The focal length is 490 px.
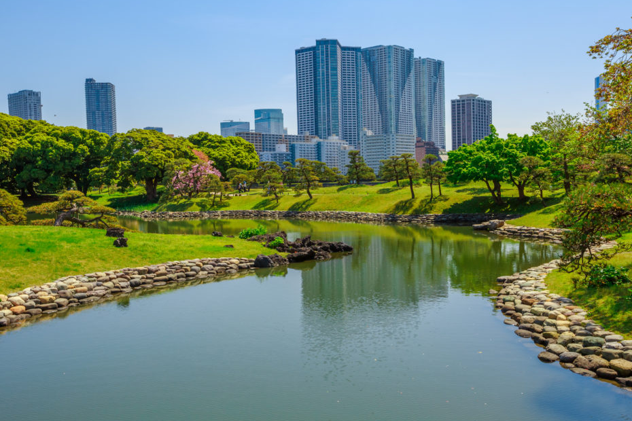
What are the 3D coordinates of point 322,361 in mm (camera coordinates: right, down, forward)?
(191, 4421, 14397)

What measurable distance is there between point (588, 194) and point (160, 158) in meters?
68.5

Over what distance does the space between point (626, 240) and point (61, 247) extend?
3028cm

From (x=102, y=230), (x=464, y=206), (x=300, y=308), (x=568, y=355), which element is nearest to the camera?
(x=568, y=355)

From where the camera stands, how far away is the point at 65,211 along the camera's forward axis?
3125 centimetres

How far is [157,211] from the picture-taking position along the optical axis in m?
75.2

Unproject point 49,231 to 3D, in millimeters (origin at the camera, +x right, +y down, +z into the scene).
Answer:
(-14404, 1124, 26667)

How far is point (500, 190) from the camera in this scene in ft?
187

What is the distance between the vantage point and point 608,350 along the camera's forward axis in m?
13.2

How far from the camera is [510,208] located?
5396 centimetres

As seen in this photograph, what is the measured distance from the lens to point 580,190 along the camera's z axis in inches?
607

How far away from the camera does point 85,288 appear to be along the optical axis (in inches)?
872

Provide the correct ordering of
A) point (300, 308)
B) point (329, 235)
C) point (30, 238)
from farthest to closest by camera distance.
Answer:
point (329, 235)
point (30, 238)
point (300, 308)

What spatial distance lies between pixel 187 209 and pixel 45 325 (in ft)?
189

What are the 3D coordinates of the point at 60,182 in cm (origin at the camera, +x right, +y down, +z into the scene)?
(-3727, -401, 7177)

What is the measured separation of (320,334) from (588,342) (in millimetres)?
8149

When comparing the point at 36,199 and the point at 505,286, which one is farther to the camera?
the point at 36,199

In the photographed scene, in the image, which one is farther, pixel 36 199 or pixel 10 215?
pixel 36 199

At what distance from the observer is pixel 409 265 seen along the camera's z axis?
99.7ft

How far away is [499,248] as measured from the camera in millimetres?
36417

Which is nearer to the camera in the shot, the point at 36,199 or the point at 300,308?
the point at 300,308

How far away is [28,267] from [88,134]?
63.8 metres

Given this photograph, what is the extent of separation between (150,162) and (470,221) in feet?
156
